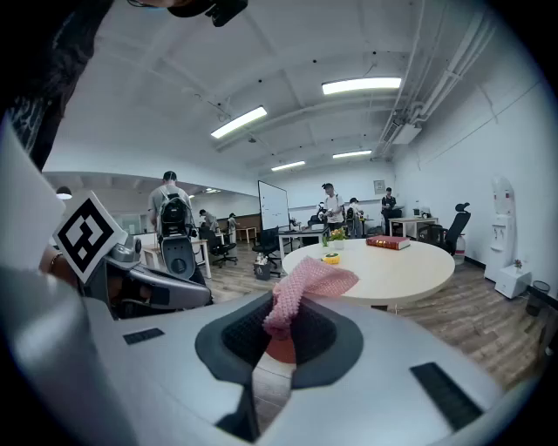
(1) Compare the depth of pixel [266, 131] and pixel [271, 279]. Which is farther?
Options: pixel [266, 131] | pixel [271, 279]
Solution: pixel [266, 131]
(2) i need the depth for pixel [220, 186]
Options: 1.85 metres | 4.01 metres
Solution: 4.01 metres
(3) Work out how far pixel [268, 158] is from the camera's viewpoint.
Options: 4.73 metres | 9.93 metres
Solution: 4.73 metres
